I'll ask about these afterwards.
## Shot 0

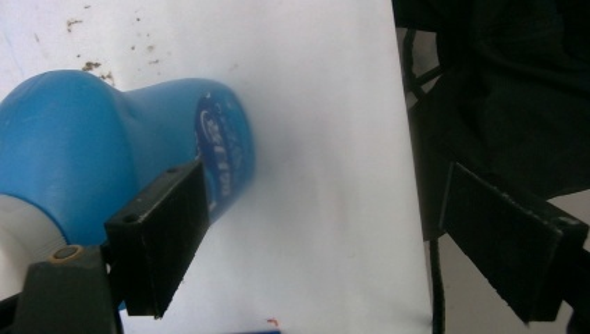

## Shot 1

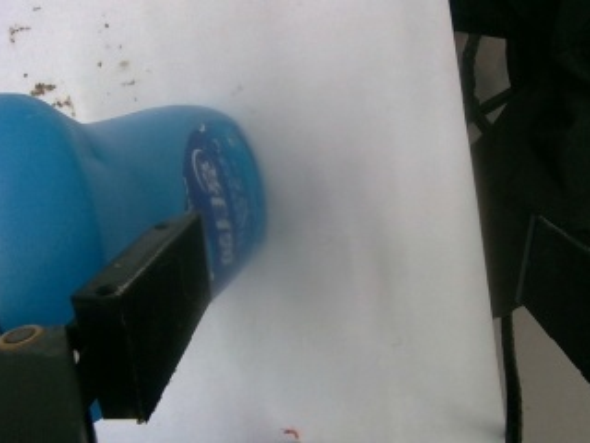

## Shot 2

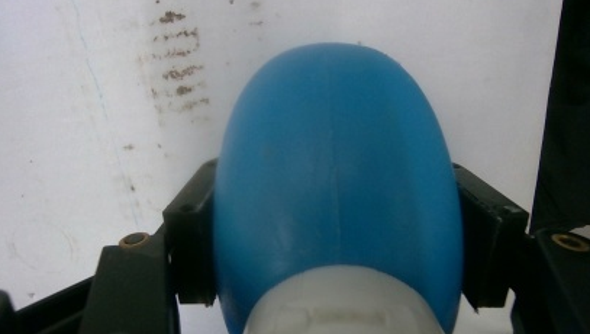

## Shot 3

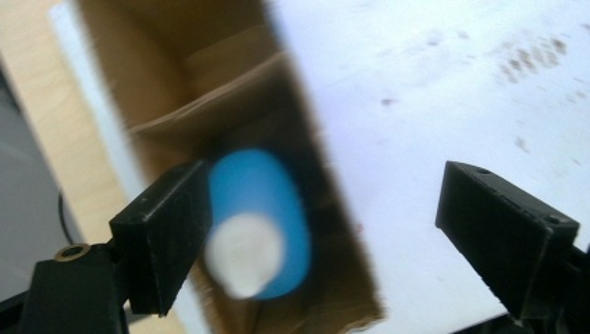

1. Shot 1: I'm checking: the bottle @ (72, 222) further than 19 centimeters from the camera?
No
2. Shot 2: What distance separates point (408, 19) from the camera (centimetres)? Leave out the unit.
19.2
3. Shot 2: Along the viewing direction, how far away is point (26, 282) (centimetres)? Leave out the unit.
27.2
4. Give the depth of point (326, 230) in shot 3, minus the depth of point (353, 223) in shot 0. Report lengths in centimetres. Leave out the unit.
6.6
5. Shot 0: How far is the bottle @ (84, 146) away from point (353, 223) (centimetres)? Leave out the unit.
20.7
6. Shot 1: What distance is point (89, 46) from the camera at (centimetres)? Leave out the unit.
23.9
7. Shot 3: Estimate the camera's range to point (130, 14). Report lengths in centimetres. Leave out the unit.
22.3
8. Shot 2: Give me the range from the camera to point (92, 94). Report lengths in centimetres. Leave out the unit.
21.8
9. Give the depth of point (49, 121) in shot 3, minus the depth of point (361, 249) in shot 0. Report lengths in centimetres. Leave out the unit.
10.2
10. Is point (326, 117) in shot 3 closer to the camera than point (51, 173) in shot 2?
No
